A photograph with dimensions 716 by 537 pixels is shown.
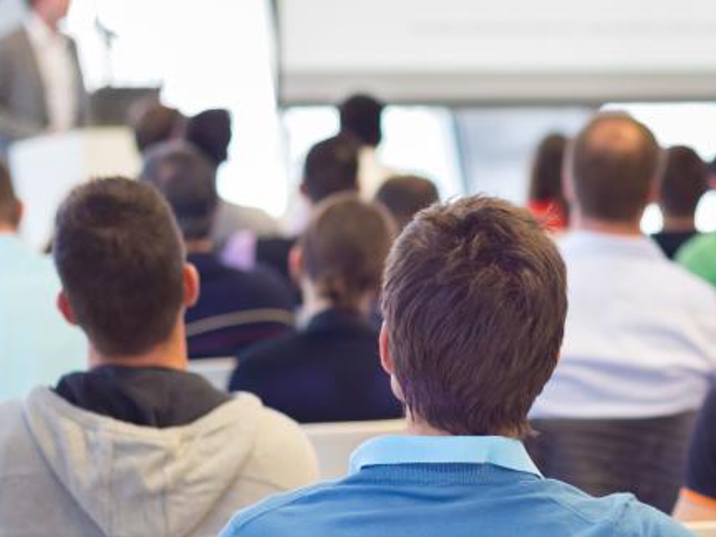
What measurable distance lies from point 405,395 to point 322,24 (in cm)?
515

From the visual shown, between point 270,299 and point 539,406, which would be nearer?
point 539,406

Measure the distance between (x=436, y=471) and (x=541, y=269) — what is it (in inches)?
7.7

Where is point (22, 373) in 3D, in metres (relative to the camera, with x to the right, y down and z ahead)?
(-0.60, 0.19, 2.94)

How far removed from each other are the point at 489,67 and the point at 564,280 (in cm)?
526

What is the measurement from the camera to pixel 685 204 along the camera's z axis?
184 inches

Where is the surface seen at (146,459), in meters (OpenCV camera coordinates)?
(-0.27, 0.24, 2.07)

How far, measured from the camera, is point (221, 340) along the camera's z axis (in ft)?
12.9

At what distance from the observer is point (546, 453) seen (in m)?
3.22

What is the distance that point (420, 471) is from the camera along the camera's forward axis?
53.8 inches

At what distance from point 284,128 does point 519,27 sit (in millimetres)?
5728

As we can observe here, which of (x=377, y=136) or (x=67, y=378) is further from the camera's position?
(x=377, y=136)

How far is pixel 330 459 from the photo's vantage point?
9.46 ft

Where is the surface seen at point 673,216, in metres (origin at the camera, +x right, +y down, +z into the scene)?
(0.93, -0.15, 4.71)

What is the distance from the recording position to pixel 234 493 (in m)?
2.16

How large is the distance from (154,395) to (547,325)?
0.87 metres

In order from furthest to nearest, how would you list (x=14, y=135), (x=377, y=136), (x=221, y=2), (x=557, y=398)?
(x=221, y=2), (x=14, y=135), (x=377, y=136), (x=557, y=398)

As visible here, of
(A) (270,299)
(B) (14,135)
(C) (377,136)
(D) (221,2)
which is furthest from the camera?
(D) (221,2)

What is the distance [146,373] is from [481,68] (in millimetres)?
4581

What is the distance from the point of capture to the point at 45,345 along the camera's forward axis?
2.98 m

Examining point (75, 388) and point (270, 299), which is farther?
point (270, 299)

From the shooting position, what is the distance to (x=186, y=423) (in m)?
2.14

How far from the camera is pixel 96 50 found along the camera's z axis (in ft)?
36.9
